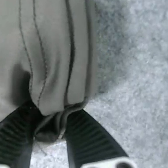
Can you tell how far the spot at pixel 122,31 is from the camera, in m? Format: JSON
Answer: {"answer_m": 0.109}
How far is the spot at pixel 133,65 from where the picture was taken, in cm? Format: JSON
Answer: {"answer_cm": 11.6}
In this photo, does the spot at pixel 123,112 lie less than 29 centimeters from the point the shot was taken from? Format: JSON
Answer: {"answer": true}
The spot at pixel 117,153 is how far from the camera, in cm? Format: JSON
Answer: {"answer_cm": 9.0}
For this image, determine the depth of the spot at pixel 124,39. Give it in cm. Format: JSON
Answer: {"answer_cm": 11.1}
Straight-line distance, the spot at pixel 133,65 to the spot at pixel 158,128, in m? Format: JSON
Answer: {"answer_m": 0.045}
